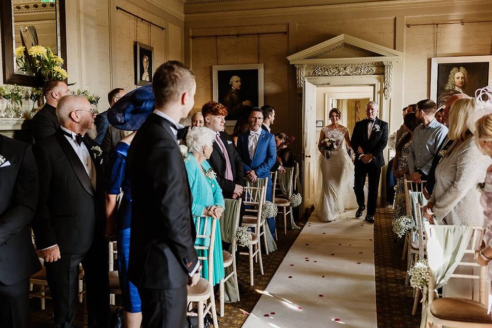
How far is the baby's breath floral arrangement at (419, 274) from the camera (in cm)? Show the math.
Opposite edges: (422, 259), (421, 290)
Physical size ≈ 20.6 cm
Size in the image = √((422 - 421)² + (290 - 259)²) = 31 px
Focal length ≈ 440 px
Depth = focal length × physical size / size in the image = 440 × 20.6 / 31 = 292.4 cm
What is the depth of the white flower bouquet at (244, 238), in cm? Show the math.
Opposite edges: (244, 226), (244, 247)
Physical size ≈ 19.1 cm
Size in the image = 247 - 226 = 21 px
Depth = focal length × physical size / size in the image = 440 × 19.1 / 21 = 400.2 cm
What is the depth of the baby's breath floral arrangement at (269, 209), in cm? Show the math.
Opposite edges: (268, 201), (268, 219)
Physical size ≈ 21.3 cm
Size in the image = 219 - 201 = 18 px
Depth = focal length × physical size / size in the image = 440 × 21.3 / 18 = 520.7 cm
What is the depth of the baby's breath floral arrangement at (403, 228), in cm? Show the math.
Opposite edges: (393, 232), (412, 218)
Physical size ≈ 22.8 cm
Size in the image = √((412 - 393)² + (232 - 218)²) = 24 px
Depth = focal length × physical size / size in the image = 440 × 22.8 / 24 = 418.0 cm
